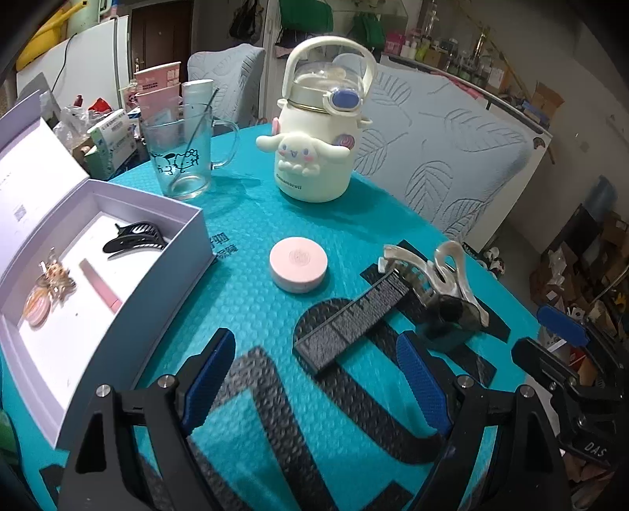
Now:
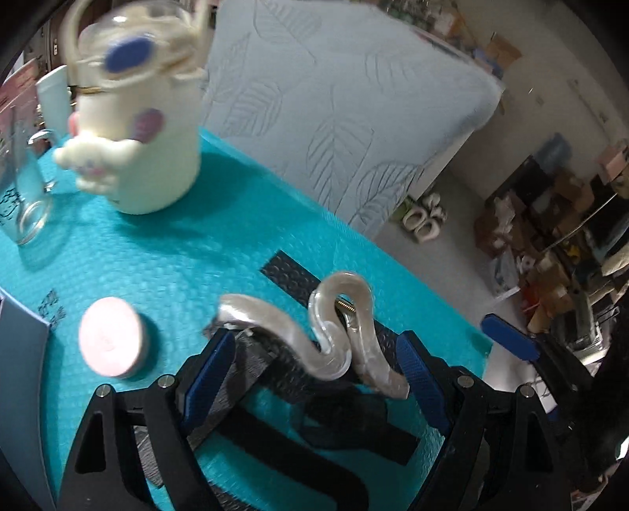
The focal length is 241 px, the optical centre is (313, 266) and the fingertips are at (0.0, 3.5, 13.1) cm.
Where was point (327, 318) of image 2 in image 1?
[442, 265]
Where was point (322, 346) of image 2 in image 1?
[442, 276]
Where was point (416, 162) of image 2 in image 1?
[481, 199]
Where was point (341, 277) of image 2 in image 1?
[449, 243]
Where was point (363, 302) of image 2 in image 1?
[460, 260]
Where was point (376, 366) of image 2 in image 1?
[469, 296]
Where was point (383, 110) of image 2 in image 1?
[458, 161]
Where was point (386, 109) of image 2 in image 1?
[460, 160]
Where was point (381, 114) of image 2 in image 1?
[457, 164]
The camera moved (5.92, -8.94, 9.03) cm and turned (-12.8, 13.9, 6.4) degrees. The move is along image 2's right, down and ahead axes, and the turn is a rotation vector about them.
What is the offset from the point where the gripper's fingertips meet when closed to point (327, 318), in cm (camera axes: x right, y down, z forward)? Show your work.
Same point in image 1: (442, 265)
Lens distortion: large, but it has little effect on this depth
Without the rotation = (442, 265) rotated by (12.8, -13.9, -6.4) degrees = (373, 202)
Disparity in y = 202 - 318 = -116 px
Pixels from centre = 202 - 266 = -64 px
Depth = (focal length * move down - pixels from centre * move ahead) / disparity = (241 * (-8.94) - (-64) * 9.03) / (-116) = (-2154.54 - (-577.92)) / (-116) = -1576.62 / (-116) = 13.6 cm
Right of the camera = (x - centre x) * depth / focal length = (327 - 313) * 13.6 / 241 = 0.8 cm
Down from the camera = (y - centre y) * depth / focal length = (318 - 266) * 13.6 / 241 = 2.9 cm
Offset = (right, down, depth) - fingertips = (0.8, 2.9, 13.6) - (0.0, 3.5, 13.1) = (0.8, -0.6, 0.5) cm
Between the fingers? maybe
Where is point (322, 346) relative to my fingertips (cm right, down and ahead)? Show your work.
Same point in image 1: (442, 276)
Lens distortion: large, but it has little effect on this depth
Without the rotation = (442, 276) rotated by (12.8, -13.9, -6.4) degrees = (373, 213)
Disparity in y = 213 - 346 = -133 px
Pixels from centre = 213 - 266 = -53 px
Depth = (focal length * move down - pixels from centre * move ahead) / disparity = (241 * (-8.94) - (-53) * 9.03) / (-133) = (-2154.54 - (-478.59)) / (-133) = -1675.95 / (-133) = 12.6 cm
Right of the camera ~ 0.5 cm
Down from the camera ~ 4.4 cm
Offset = (right, down, depth) - fingertips = (0.5, 4.4, 12.6) - (0.0, 3.5, 13.1) = (0.5, 0.9, -0.5) cm
Between the fingers? yes
